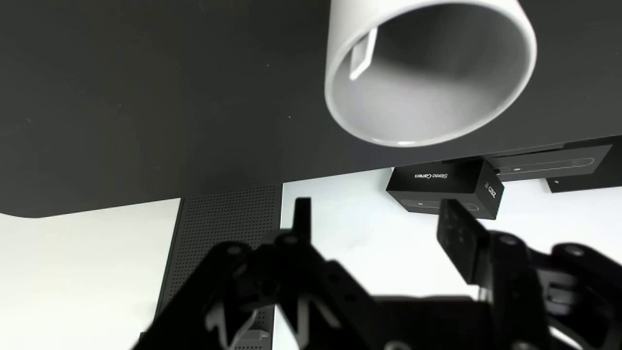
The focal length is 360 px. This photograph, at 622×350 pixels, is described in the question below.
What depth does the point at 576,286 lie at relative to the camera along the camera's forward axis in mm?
112

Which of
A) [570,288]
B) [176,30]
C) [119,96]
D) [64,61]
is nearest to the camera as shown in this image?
[570,288]

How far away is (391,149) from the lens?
41.9cm

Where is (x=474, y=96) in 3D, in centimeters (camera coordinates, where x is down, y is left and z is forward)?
(-3.8, -7.7, 17.1)

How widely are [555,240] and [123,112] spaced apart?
0.80 m

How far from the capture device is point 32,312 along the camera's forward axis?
1.01 m

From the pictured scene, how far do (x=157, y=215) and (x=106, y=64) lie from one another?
84.3 cm

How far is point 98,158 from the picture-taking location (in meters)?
0.44

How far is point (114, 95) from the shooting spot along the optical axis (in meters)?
0.35

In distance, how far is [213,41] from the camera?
29.2 cm

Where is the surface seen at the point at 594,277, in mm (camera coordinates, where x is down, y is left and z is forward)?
(29, -82, 104)

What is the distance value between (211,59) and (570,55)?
0.30 metres

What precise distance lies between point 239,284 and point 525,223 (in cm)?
80.5

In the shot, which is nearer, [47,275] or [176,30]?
[176,30]

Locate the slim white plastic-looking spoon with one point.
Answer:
(363, 54)

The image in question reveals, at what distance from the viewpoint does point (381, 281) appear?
0.82 metres

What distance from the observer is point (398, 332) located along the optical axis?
0.240 ft

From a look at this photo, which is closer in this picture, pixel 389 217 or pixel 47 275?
pixel 389 217
